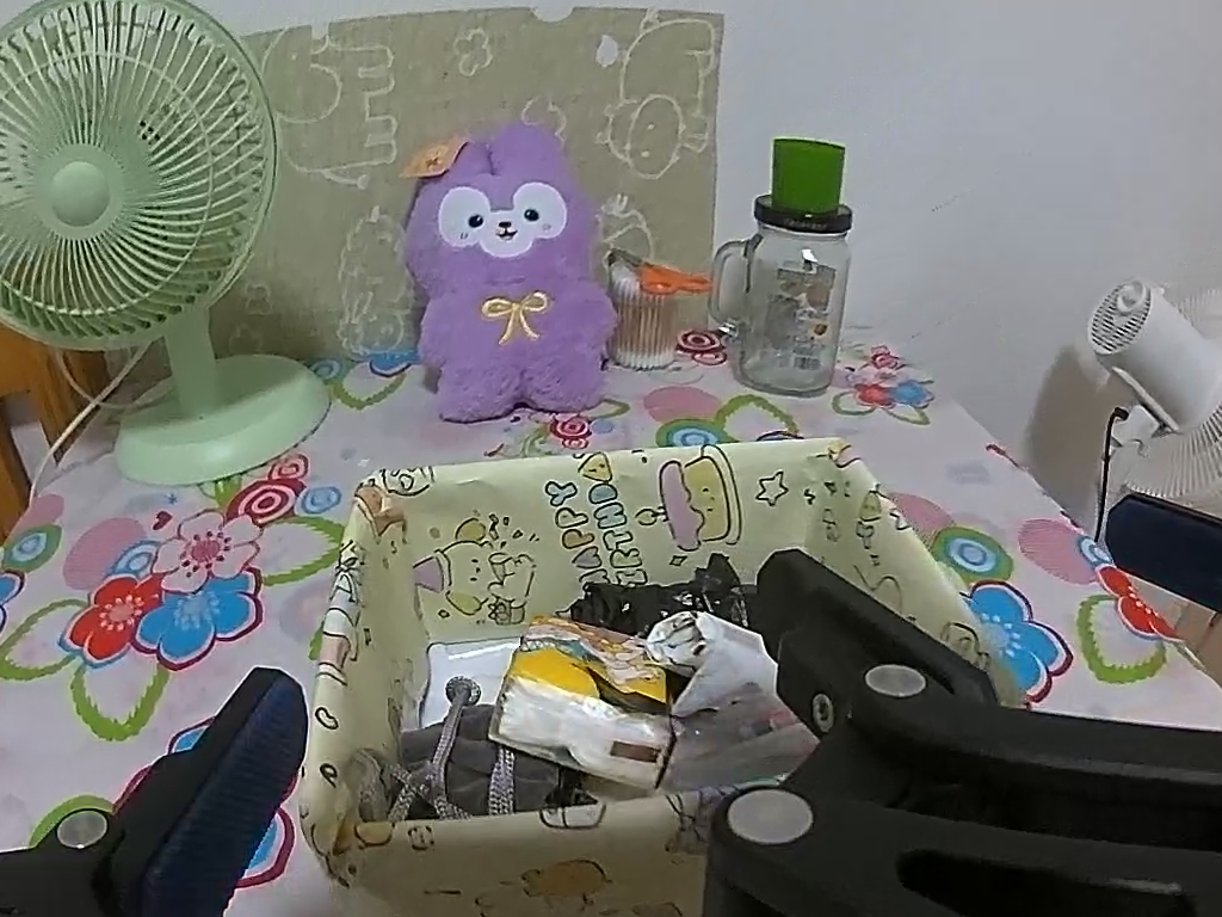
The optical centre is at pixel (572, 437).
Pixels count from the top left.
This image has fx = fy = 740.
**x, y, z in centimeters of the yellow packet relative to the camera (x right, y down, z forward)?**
(0.2, 5.9, 19.3)

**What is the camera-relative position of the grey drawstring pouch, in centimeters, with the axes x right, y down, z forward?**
(-3.7, 9.0, 20.4)

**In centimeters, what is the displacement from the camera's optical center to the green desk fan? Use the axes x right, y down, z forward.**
(-25.0, -14.0, 30.1)

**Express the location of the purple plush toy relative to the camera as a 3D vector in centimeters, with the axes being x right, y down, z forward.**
(-4.8, -12.5, 47.9)

